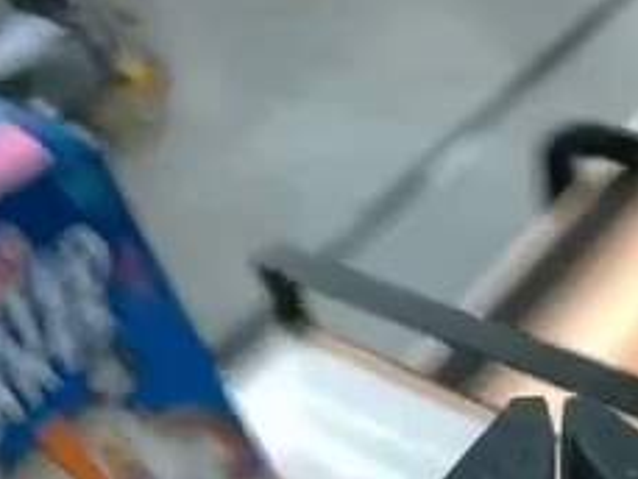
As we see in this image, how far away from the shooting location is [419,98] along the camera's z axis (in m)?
2.544

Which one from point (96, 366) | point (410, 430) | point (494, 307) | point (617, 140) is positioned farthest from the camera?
point (617, 140)

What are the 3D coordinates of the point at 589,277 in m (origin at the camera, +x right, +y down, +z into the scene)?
(0.154, 0.021, 0.498)

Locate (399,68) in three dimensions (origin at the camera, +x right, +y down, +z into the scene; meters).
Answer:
(0.251, -0.513, 2.734)

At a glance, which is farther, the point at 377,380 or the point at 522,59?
the point at 522,59

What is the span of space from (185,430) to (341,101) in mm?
2490

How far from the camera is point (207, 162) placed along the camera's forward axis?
258.7 cm

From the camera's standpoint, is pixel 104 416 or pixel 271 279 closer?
pixel 104 416

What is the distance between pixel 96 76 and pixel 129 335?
122.32 inches

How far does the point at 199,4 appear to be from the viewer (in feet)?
11.821

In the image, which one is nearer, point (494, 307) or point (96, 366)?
point (96, 366)

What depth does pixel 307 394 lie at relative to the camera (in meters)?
0.277

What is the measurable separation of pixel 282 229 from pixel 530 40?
100.2cm

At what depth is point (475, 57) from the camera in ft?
8.705

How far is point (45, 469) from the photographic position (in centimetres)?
18.7

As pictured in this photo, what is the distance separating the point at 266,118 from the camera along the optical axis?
2.708 metres

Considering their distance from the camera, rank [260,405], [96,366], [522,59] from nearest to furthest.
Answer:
[96,366], [260,405], [522,59]

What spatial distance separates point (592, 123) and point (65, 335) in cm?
43.8

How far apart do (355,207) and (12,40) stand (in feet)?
5.218

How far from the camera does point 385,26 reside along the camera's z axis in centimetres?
298.5

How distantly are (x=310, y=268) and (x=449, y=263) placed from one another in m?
1.672

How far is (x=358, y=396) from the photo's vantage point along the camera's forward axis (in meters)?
0.269

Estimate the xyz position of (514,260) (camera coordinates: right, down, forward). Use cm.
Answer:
(11.3, 1.2, 51.0)
